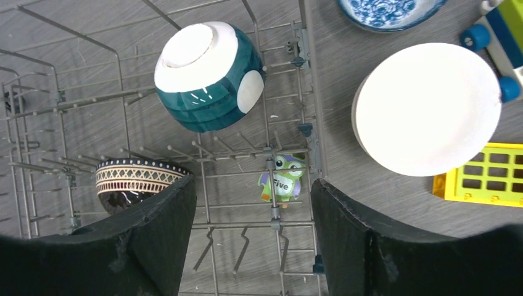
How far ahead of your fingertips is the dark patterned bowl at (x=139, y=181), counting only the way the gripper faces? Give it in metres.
0.071 m
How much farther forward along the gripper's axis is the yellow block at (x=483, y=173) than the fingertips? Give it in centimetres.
7.6 cm
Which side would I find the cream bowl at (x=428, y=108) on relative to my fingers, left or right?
Right
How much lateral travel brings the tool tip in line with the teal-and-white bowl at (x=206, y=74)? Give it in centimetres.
Left: 4.1 cm
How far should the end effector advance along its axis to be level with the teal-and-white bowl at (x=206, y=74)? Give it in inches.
4.6 in
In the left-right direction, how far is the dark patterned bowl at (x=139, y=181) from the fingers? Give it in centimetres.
Left: 12.0 cm
